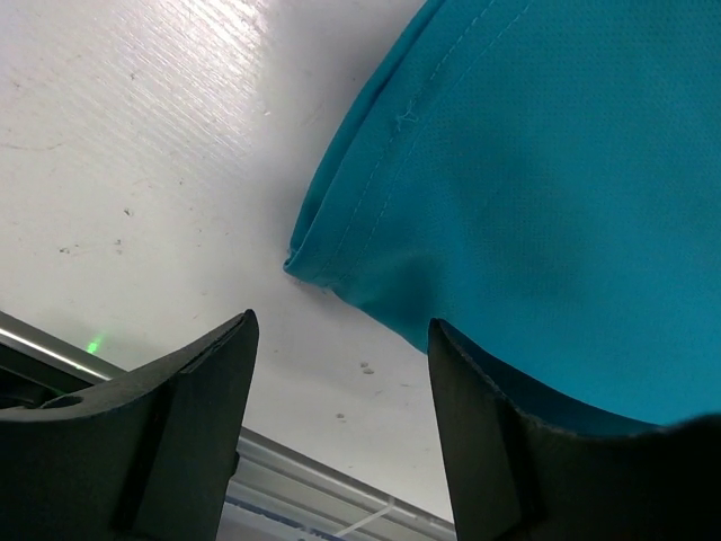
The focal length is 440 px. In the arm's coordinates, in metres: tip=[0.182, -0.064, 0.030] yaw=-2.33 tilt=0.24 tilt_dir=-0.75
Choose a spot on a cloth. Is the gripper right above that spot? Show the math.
Cloth: at (516, 183)
Spot straight below the gripper: (344, 281)
Error right in the image ≈ 0.057 m
Error up in the image ≈ 0.042 m
Image right, in the arm's axes = (cos(yaw), sin(yaw)) = (cos(-2.33), sin(-2.33)) = (-0.688, -0.725)
Image up, in the arm's axes = (-sin(yaw), cos(yaw)) = (0.725, -0.688)
Move = error right · image right + error up · image up = 0.057 · (-0.688, -0.725) + 0.042 · (0.725, -0.688) = (-0.009, -0.070) m
Goal = tip + move = (0.182, -0.064) + (-0.009, -0.070) = (0.173, -0.134) m
Length of the move = √((-0.009)² + (-0.070)²) = 0.071 m
Lined up (within 0.02 m)? 0.071 ≥ 0.02, so no
